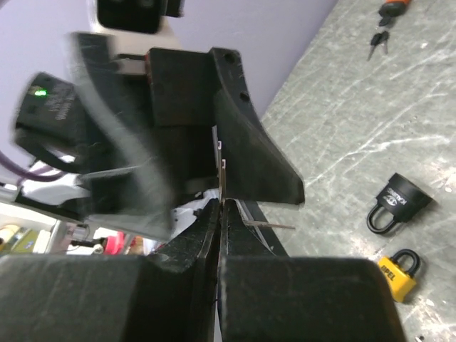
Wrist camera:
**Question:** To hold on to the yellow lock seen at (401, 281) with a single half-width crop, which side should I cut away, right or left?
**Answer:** Left

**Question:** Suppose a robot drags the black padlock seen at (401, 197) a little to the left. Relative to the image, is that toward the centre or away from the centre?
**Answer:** Toward the centre

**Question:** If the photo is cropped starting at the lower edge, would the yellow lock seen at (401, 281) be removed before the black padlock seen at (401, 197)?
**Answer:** Yes

